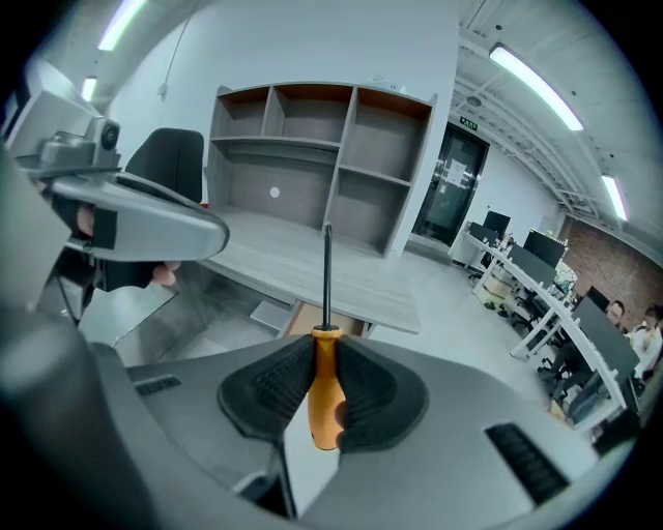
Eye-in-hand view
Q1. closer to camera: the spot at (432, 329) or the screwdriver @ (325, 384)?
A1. That would be the screwdriver @ (325, 384).

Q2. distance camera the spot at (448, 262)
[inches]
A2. 107.1 in, roughly.

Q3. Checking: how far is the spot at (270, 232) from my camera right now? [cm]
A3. 56.1 cm from the camera.

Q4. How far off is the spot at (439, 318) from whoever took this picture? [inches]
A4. It's roughly 55.9 in from the lens.

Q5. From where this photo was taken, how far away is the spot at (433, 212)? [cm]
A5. 280.5 cm from the camera.

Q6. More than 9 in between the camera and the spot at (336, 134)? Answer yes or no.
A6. Yes

